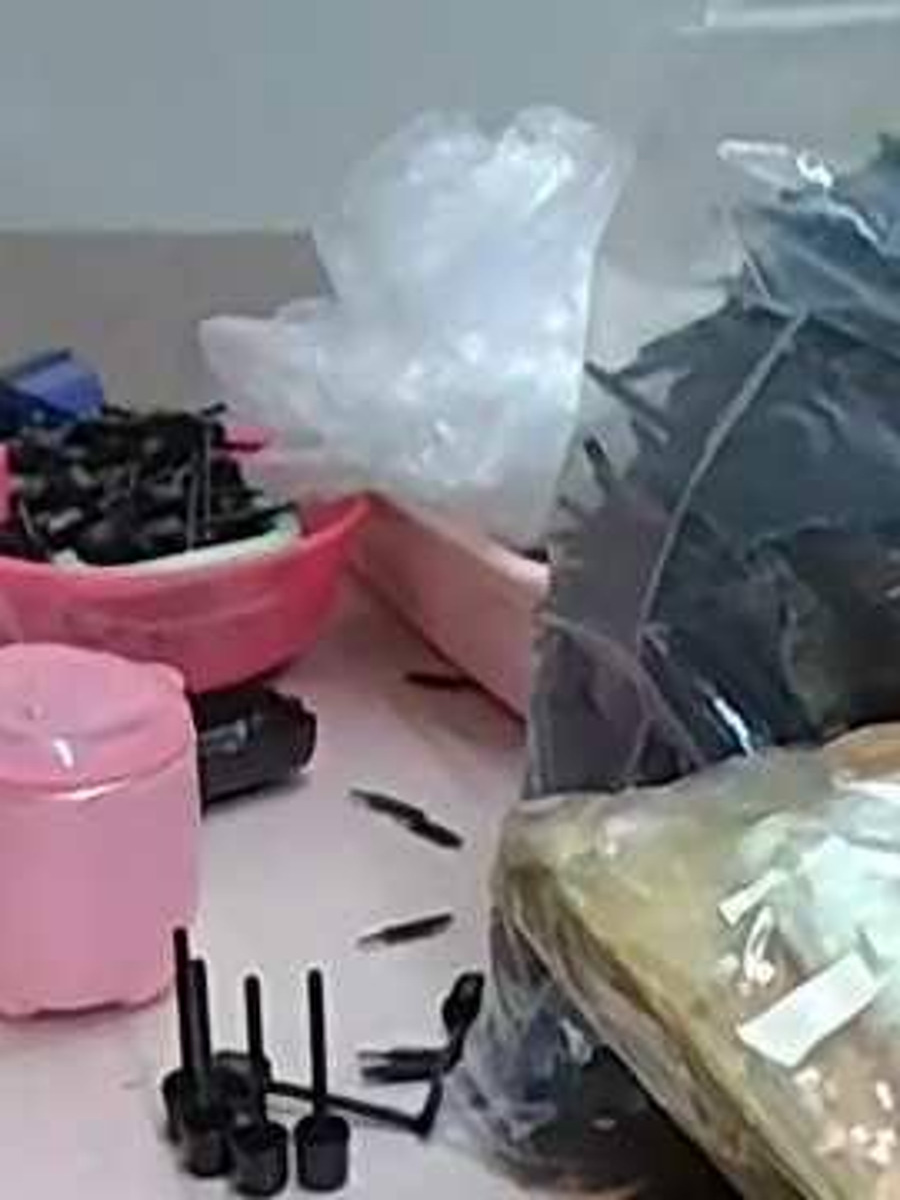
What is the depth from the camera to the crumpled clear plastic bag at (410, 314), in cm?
71.6
